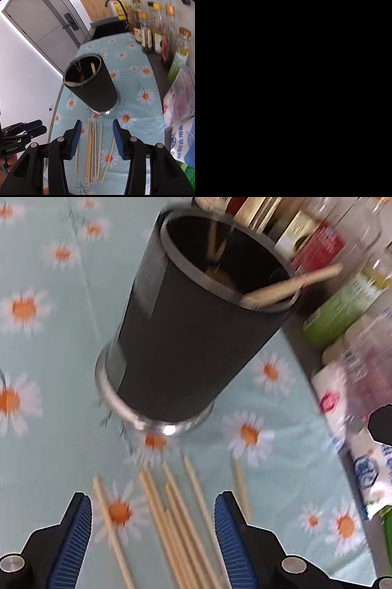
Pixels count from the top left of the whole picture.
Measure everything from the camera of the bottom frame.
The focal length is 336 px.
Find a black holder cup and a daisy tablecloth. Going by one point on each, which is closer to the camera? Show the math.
Black holder cup: at (192, 332), depth ≈ 19.4 cm
Daisy tablecloth: at (23, 283), depth ≈ 32.9 cm
Compare the depths: 19.4 < 32.9
Answer: black holder cup
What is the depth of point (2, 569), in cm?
7.2
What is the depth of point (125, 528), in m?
0.257
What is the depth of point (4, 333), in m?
0.296
